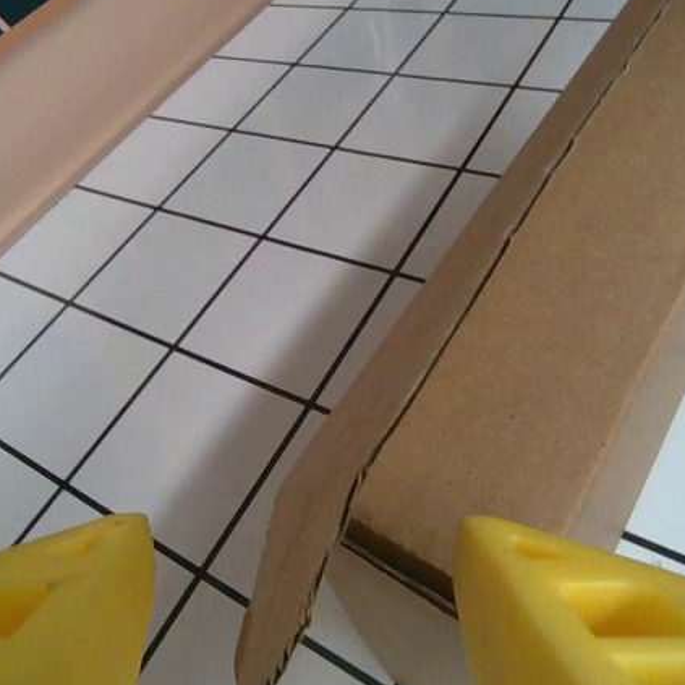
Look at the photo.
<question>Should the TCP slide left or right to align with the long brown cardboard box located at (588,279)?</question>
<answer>To line up with the long brown cardboard box located at (588,279), the gripper must shift right.</answer>
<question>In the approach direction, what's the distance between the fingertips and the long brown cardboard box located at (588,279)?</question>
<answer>Depth-wise, along the approach, the long brown cardboard box located at (588,279) lies in front of the fingers by 68 mm.</answer>
